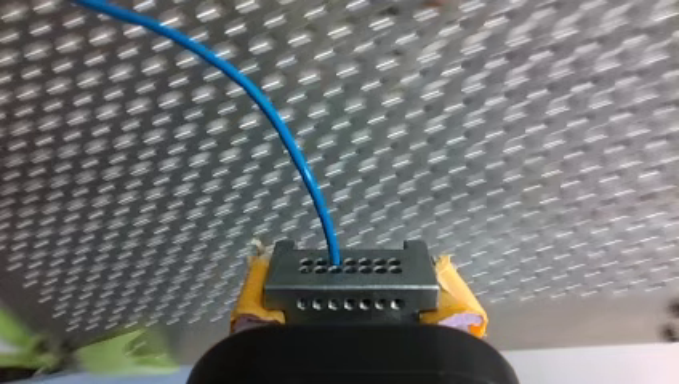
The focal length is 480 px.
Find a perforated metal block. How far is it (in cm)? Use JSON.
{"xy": [380, 288], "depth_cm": 11.0}
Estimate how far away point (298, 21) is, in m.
0.230
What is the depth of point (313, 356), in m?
0.077
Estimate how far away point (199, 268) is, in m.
0.358
